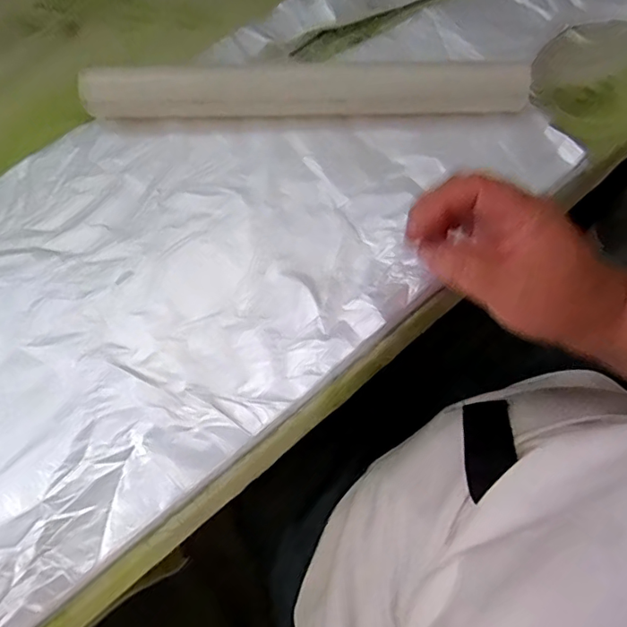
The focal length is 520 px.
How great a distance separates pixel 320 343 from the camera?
380 mm

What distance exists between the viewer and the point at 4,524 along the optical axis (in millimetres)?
340

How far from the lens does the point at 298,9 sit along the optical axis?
19.18 inches

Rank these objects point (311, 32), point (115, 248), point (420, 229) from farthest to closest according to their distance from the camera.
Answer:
point (311, 32) > point (115, 248) > point (420, 229)

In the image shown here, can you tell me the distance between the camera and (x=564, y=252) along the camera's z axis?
11.32 inches

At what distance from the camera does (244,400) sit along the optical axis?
0.368 meters

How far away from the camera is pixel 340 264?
403 millimetres

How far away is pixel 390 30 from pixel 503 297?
31.0 cm

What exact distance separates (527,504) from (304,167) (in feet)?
0.974

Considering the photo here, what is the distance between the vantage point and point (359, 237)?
41.1 centimetres

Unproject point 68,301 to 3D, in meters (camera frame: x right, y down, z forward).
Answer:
(-0.185, -0.009, 0.393)

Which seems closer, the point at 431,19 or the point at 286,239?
the point at 286,239

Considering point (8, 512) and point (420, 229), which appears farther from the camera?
point (8, 512)

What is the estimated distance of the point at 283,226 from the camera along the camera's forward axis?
414 millimetres

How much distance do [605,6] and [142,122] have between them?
44.0 cm

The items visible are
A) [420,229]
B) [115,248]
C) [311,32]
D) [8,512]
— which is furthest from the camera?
[311,32]

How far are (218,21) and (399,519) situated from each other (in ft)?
1.544

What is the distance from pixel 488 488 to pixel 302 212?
0.795ft

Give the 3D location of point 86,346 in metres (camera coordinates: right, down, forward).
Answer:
(-0.165, 0.024, 0.378)

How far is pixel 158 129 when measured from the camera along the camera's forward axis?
442 millimetres

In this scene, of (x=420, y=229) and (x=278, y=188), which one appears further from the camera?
(x=278, y=188)

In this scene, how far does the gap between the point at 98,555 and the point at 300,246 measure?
0.836 feet

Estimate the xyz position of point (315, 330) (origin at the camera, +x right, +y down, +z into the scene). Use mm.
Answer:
(2, 12, 384)
